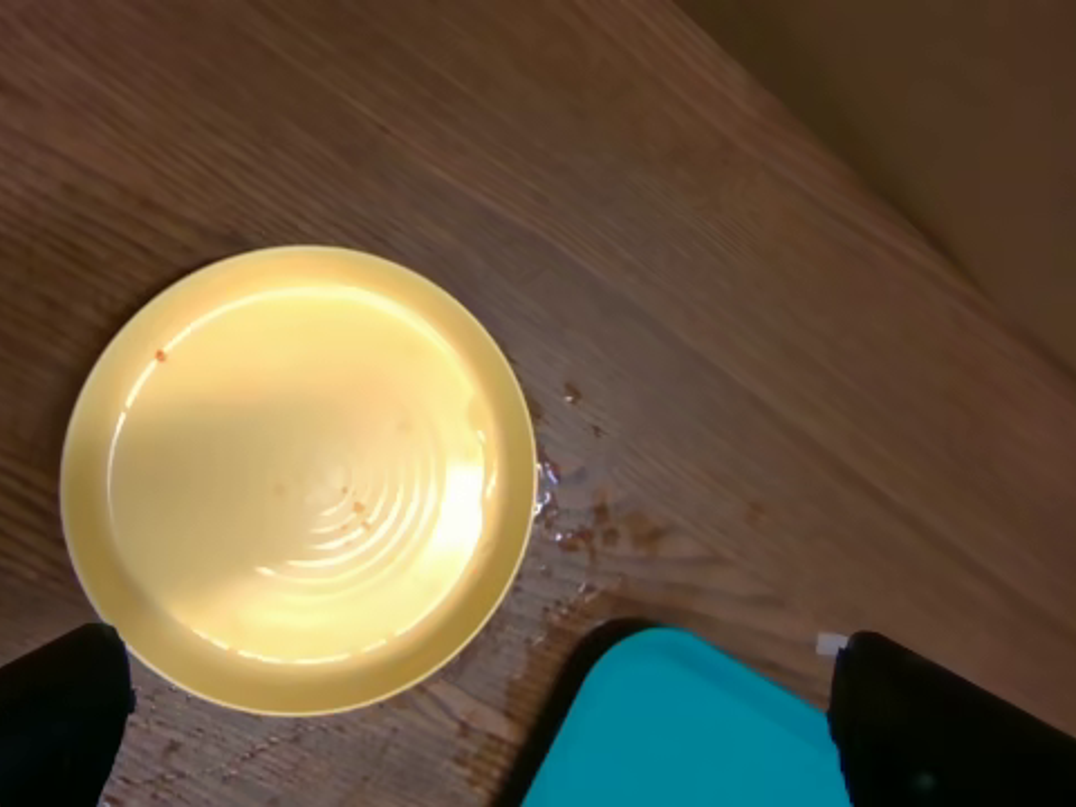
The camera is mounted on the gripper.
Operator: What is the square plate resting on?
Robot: The plate is round; it's on a wooden surface.
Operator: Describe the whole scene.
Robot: A shiny yellow dish with a few small specks sits on a brown wood-grain surface, with wet spots and crumbs beside it. A teal object with a rounded corner and a dark border is at the bottom. Black gripper fingers reach in from the lower left and lower right.
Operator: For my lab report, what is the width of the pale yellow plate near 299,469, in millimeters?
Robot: 188
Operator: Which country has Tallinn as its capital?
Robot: Estonia
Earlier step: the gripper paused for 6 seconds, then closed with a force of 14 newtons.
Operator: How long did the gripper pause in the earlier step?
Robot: 6 seconds
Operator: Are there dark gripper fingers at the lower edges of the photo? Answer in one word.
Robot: Yes
